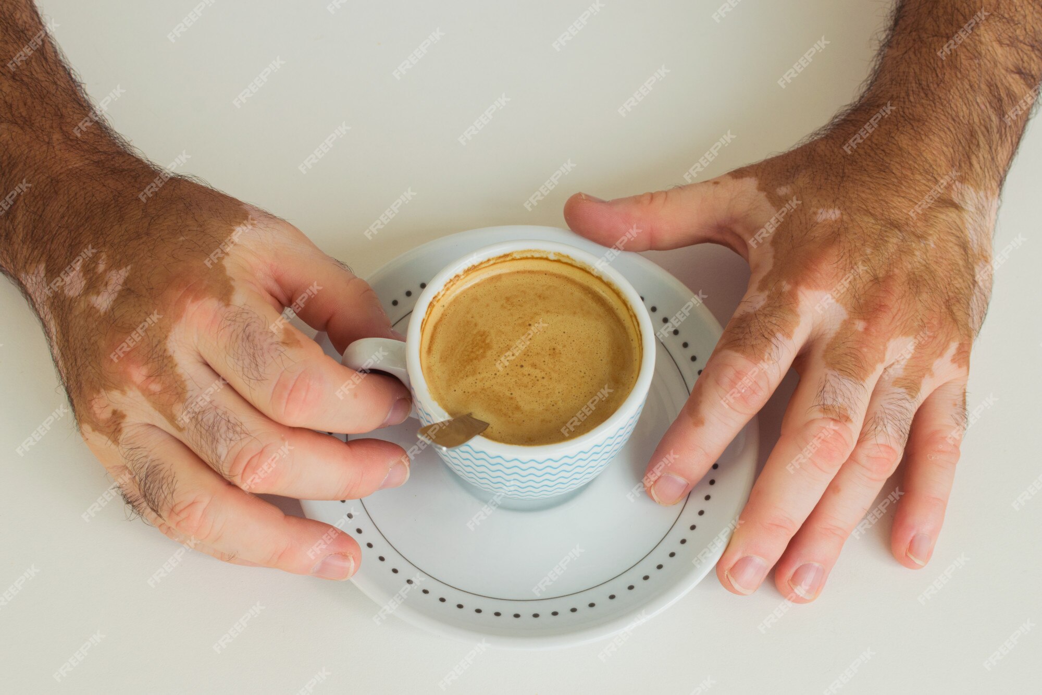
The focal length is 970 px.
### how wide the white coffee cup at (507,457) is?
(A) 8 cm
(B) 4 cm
(A)

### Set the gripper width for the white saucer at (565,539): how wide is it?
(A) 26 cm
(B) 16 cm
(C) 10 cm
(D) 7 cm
(B)

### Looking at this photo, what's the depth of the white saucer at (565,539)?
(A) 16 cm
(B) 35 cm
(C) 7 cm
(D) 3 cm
(B)

